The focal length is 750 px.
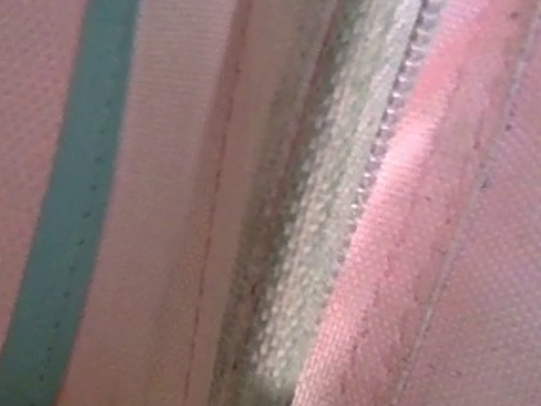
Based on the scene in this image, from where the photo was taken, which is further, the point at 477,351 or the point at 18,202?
the point at 18,202

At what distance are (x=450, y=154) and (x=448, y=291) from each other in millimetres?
16

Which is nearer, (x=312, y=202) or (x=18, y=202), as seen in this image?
(x=312, y=202)

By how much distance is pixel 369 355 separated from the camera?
93 millimetres

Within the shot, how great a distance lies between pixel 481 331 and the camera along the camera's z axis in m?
0.089

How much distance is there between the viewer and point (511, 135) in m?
0.092

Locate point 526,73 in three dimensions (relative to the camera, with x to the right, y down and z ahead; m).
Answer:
(0.030, -0.015, 0.093)

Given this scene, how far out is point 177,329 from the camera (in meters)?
0.102

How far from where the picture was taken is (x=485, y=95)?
9.3cm

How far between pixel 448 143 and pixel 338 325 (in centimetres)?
2.6

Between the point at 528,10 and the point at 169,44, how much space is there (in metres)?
0.047

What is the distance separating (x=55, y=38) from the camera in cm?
11.3

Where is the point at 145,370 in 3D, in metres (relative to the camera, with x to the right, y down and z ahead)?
(-0.018, 0.024, 0.104)

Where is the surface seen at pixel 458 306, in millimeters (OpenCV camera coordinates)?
(22, 12, 91)

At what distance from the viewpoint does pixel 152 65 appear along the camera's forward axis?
0.107 meters

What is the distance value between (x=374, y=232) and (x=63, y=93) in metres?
0.051

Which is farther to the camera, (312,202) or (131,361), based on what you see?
(131,361)

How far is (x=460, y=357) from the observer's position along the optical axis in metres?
0.089

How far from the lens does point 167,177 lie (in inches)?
4.13
